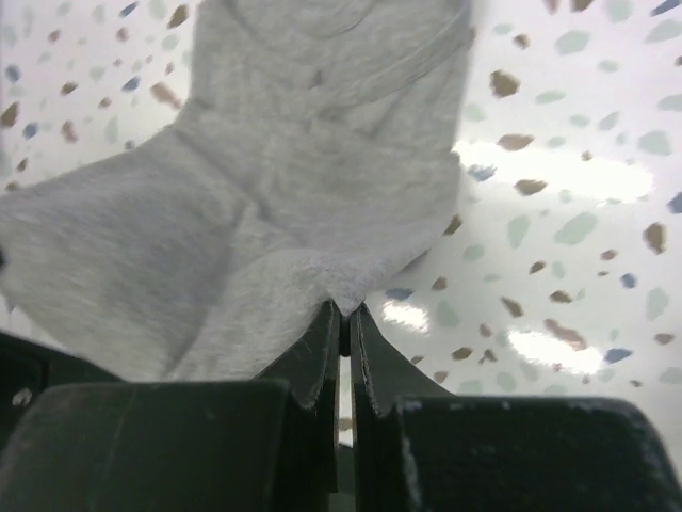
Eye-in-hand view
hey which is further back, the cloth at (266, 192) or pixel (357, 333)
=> The cloth at (266, 192), it's more distant.
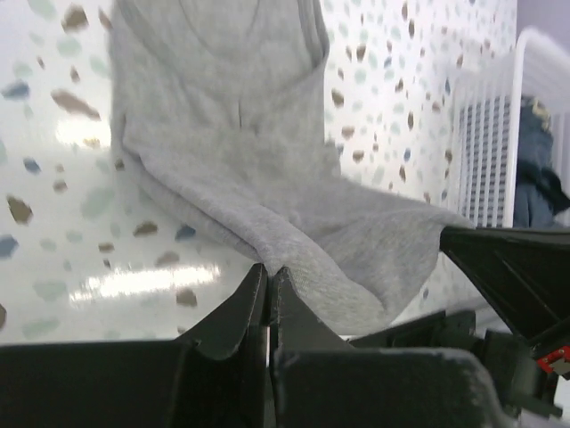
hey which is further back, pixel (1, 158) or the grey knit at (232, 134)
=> The grey knit at (232, 134), it's more distant.
